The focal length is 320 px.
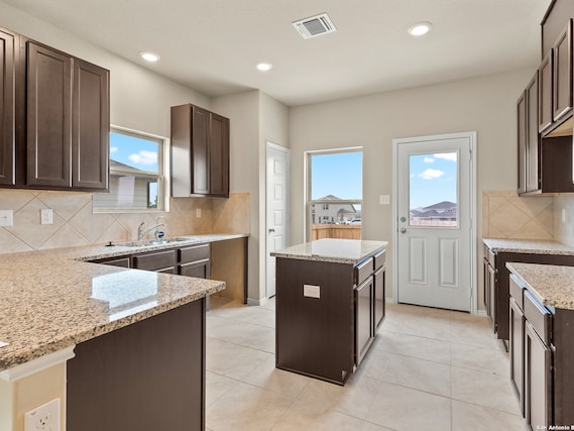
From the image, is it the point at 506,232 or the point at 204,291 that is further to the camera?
the point at 506,232

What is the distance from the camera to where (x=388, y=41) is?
2.89m

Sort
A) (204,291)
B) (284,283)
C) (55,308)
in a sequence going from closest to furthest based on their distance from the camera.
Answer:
(55,308) < (204,291) < (284,283)

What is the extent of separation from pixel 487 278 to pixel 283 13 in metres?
3.11

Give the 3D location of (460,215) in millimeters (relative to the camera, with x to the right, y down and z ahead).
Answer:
(2070, 0, 3707)

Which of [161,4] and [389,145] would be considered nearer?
[161,4]

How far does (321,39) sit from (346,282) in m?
2.18

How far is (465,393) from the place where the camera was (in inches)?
81.9

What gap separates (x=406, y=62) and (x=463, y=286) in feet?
8.57

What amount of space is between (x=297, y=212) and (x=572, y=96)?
3.40 meters

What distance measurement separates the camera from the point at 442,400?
2.01m

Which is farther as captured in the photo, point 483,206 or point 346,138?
point 346,138

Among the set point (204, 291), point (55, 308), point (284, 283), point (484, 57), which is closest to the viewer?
point (55, 308)

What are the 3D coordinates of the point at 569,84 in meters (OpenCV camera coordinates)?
(1.61, -0.75, 1.75)

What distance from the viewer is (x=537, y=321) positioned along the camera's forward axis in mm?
1381

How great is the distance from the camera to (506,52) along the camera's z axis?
10.0 ft

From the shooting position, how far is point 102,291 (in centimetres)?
127

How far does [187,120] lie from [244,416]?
10.1 ft

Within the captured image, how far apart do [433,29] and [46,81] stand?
121 inches

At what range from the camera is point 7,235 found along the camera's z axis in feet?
8.19

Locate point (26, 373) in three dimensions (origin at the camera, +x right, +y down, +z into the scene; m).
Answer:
(-0.61, 0.37, 0.77)

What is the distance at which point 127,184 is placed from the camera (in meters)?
3.52

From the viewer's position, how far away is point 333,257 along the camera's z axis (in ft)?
7.20
